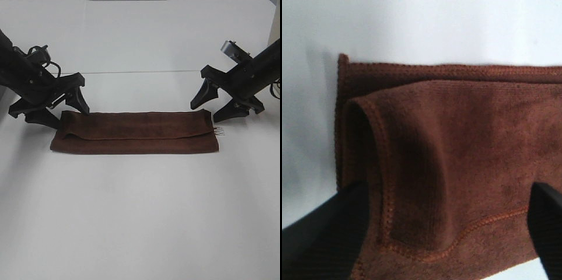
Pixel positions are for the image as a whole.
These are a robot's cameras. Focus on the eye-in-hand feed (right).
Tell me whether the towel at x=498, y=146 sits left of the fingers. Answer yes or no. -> no
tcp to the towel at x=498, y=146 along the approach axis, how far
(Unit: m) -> 0.064 m
